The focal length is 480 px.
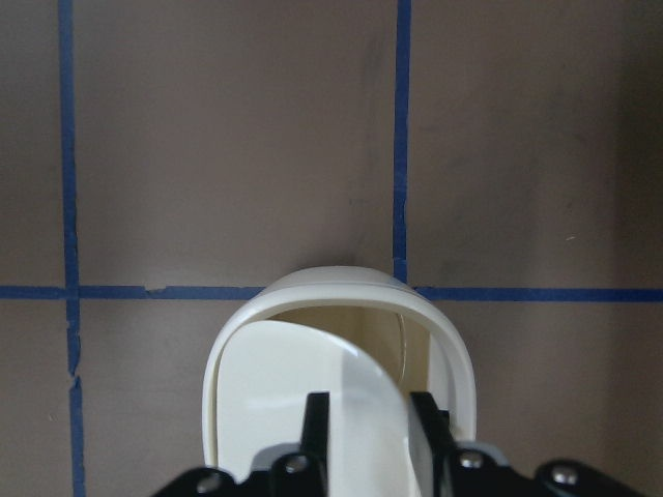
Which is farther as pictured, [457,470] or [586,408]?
[586,408]

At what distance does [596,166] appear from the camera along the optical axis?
13.79 inches

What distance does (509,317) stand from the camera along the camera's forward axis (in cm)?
35.9

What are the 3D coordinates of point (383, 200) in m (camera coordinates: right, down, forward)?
(0.034, -0.033, 0.352)

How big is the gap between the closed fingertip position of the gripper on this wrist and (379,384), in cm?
4.0

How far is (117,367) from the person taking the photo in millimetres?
360

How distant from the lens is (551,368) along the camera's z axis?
0.362 m

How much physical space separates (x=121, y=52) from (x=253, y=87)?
0.097 meters

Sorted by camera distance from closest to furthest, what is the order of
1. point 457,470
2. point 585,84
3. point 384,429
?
point 457,470 < point 384,429 < point 585,84

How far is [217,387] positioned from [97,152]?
0.217 metres

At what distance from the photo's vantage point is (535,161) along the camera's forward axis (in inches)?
13.78

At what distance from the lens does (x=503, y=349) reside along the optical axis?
1.186 feet

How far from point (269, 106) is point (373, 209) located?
0.106m

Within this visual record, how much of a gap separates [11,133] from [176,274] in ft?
0.507

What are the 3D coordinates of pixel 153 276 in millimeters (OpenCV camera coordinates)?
(-137, 24, 356)

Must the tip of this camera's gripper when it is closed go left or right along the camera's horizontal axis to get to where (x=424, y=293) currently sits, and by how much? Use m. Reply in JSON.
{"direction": "right", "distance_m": 0.054}

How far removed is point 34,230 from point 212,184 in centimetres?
13.5

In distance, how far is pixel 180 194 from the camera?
35.1 centimetres

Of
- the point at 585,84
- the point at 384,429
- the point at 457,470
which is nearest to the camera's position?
the point at 457,470

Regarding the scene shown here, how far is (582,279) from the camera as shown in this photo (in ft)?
1.171

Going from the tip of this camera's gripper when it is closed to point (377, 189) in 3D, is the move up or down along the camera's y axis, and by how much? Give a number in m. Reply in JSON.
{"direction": "up", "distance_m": 0.101}

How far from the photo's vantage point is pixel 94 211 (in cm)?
35.1

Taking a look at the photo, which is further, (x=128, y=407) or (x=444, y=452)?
(x=128, y=407)

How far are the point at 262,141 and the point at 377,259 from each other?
0.396 feet

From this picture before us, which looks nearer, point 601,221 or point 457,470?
point 457,470

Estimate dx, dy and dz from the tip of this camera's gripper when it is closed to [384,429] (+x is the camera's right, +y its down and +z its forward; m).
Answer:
(0.009, 0.017, 0.040)

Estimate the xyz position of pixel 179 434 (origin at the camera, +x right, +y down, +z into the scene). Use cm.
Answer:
(-12.1, 14.5, 36.6)
